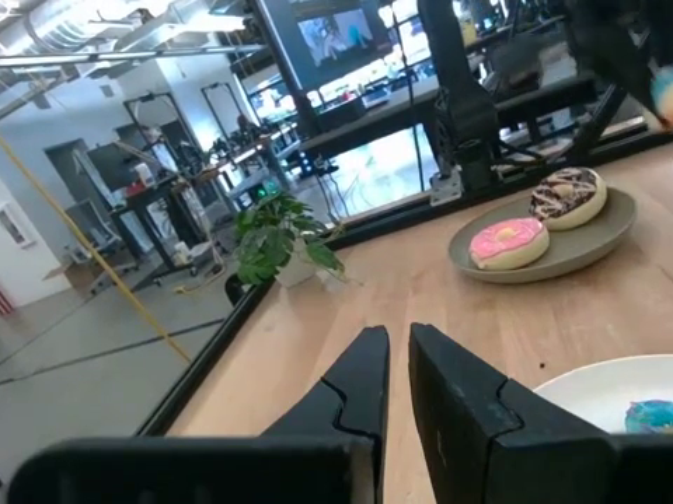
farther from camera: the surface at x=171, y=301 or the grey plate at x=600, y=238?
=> surface at x=171, y=301
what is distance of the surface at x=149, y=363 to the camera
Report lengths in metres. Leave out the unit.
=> 2.687
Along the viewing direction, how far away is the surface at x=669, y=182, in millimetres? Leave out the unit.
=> 493
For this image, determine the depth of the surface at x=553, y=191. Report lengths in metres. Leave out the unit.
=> 0.491
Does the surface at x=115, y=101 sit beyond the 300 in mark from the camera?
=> No.
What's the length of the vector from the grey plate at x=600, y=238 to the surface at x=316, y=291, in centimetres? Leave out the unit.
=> 36.6
